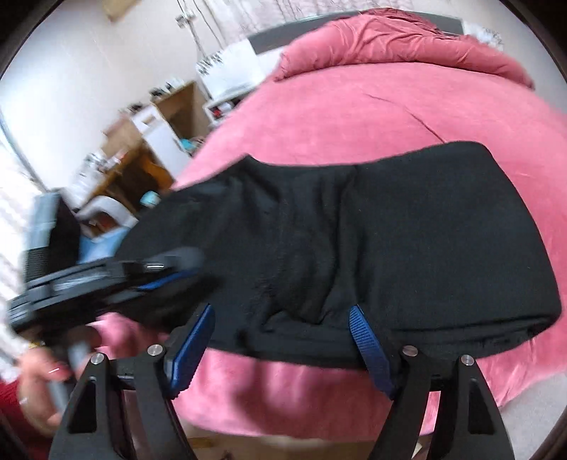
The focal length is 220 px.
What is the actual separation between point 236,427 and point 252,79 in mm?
2142

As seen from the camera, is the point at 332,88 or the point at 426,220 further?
the point at 332,88

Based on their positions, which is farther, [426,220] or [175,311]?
[175,311]

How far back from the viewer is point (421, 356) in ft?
0.207

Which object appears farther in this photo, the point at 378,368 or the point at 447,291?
the point at 447,291

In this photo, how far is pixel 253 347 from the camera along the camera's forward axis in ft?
0.523

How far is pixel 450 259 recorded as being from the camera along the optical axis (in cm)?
12.8

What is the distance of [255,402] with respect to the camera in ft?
0.449

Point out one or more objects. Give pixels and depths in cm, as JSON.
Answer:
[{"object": "bed", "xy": [354, 116], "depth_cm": 34.2}]

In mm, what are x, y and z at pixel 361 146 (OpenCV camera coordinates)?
(114, -141, 274)

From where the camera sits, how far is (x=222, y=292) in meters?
0.198

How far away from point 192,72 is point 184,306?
2.347m

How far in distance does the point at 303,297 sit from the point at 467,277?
129 millimetres

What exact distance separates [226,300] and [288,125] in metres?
0.383

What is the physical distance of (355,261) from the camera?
16.5 centimetres

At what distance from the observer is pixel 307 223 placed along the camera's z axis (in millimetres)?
204

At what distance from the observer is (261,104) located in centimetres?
63.5

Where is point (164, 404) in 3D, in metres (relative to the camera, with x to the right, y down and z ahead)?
(-0.034, 0.046, 0.044)
